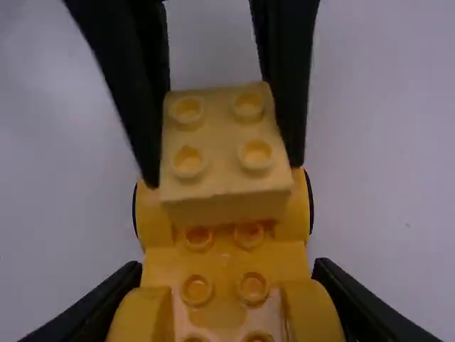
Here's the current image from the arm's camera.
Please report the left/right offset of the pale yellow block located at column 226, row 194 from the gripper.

Left by 0.1cm.

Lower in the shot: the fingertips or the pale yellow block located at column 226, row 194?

The fingertips.

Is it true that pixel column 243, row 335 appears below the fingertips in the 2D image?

Yes.

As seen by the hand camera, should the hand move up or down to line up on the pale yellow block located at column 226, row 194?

Up.

